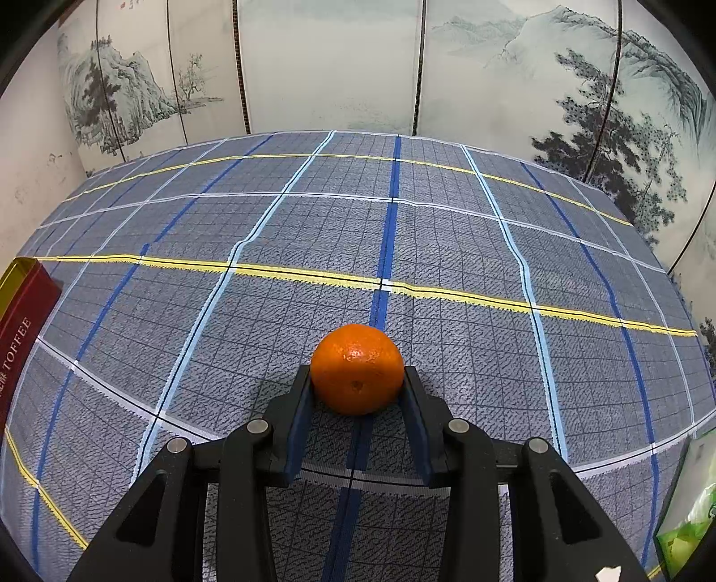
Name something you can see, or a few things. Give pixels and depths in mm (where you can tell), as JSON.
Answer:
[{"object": "green packet", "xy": [690, 527]}, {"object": "orange", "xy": [357, 369], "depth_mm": 98}, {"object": "blue plaid cloth", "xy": [448, 232], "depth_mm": 202}]

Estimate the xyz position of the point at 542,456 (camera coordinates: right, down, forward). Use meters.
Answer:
(0.054, 0.044, 0.057)

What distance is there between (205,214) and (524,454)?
0.285m

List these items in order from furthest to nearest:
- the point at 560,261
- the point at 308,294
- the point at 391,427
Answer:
the point at 560,261, the point at 308,294, the point at 391,427

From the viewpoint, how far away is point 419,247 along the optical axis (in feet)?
0.619

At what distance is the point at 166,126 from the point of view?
798 millimetres

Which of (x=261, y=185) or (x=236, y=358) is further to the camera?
(x=261, y=185)

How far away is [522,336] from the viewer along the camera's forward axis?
141 millimetres

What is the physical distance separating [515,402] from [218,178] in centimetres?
35.8

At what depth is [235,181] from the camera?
26.7 centimetres

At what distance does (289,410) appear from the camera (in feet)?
0.276

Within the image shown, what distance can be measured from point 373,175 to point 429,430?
25.7cm

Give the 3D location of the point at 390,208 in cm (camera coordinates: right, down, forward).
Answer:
(3.0, -8.1, 22.2)

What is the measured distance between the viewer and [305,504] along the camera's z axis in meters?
0.089

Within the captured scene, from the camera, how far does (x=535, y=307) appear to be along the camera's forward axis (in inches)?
6.09

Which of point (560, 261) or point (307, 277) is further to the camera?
point (560, 261)

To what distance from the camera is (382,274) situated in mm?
171

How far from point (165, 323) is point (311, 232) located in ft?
0.405
